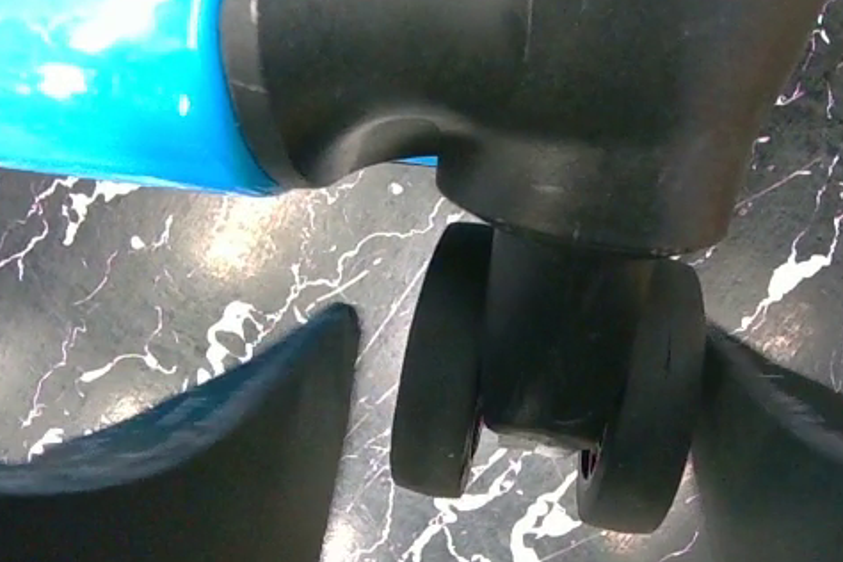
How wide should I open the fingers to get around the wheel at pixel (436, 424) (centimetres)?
1.2
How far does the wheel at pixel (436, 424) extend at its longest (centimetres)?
4.7
